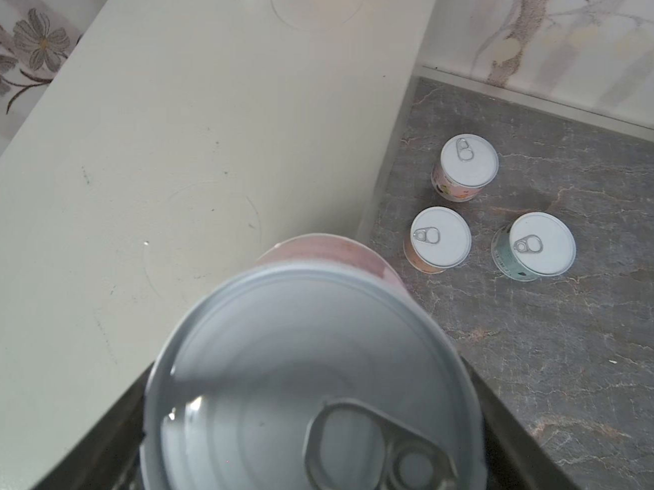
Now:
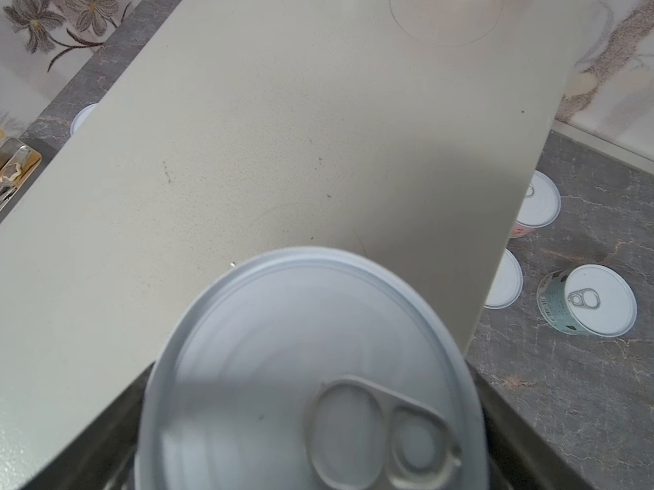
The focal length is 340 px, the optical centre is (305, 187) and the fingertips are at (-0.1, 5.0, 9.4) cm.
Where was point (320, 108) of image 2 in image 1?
[215, 99]
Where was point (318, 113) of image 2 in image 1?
[214, 104]
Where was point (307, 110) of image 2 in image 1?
[204, 103]
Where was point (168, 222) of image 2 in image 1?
[90, 218]
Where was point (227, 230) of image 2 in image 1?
[140, 216]
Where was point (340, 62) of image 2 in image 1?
[231, 57]
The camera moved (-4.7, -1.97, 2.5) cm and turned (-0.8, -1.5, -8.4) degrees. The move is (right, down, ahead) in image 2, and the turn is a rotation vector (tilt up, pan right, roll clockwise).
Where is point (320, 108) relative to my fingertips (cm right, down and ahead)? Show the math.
Match in image 1: (215, 99)
Lens distortion: small
Without the rotation = (215, 99) rotated by (0.8, 1.5, 8.4) degrees = (238, 83)
Shift in x = 238 - 320 = -82 px
Pixels from centre = 238 - 305 = -67 px
Depth = (focal length · move right - pixels from centre · move ahead) / shift = (340 · (-4.7) - (-67) · 2.5) / (-82) = (-1598 - (-167.5)) / (-82) = -1430.5 / (-82) = 17.4 cm
Right of the camera ≈ 0.8 cm
Down from the camera ≈ -3.8 cm
From the fingertips = (right, down, depth) - fingertips = (0.8, -3.8, 17.4) - (-0.1, 5.0, 9.4) = (0.9, -8.8, 8.0) cm
Between the fingers? no
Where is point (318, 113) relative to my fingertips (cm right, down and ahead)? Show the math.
Match in image 1: (214, 104)
Lens distortion: small
Without the rotation = (214, 104) rotated by (0.8, 1.5, 8.4) degrees = (236, 88)
Shift in x = 236 - 318 = -82 px
Pixels from centre = 236 - 305 = -69 px
Depth = (focal length · move right - pixels from centre · move ahead) / shift = (340 · (-4.7) - (-69) · 2.5) / (-82) = (-1598 - (-172.5)) / (-82) = -1425.5 / (-82) = 17.4 cm
Right of the camera ≈ 0.6 cm
Down from the camera ≈ -3.5 cm
From the fingertips = (right, down, depth) - fingertips = (0.6, -3.5, 17.4) - (-0.1, 5.0, 9.4) = (0.7, -8.5, 8.0) cm
Between the fingers? no
